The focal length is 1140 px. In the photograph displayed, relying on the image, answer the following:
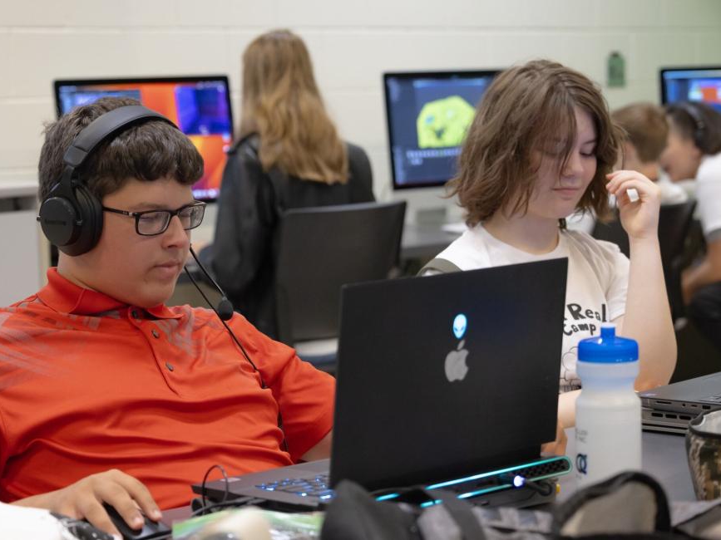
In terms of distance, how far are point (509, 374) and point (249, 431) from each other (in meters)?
0.45

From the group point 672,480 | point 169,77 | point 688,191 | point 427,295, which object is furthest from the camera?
point 688,191

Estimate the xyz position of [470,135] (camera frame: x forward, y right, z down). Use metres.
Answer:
(1.93, 0.19, -0.23)

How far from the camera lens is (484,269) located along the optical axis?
44.1 inches

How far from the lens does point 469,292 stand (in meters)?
1.11

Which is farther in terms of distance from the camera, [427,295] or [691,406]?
[691,406]

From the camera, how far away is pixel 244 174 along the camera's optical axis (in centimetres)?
320

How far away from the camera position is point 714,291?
4.09 meters

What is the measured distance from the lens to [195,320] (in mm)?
1584

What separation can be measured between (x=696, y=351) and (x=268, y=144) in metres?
2.16

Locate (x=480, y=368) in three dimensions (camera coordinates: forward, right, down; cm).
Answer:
(113, 12, 10)

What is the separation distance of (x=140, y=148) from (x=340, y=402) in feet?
1.77

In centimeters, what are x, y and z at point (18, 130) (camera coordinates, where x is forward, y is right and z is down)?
(370, -112, -46)

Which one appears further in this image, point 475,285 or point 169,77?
point 169,77

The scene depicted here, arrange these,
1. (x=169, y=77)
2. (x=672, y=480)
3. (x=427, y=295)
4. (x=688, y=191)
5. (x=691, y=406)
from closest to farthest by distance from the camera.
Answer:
(x=427, y=295) < (x=672, y=480) < (x=691, y=406) < (x=169, y=77) < (x=688, y=191)

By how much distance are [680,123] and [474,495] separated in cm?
333

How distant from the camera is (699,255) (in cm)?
458

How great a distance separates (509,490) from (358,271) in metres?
1.87

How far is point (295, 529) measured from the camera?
1.04 metres

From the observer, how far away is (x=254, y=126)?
3292 millimetres

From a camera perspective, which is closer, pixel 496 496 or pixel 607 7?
pixel 496 496

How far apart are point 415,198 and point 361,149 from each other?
114 cm

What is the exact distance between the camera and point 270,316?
126 inches
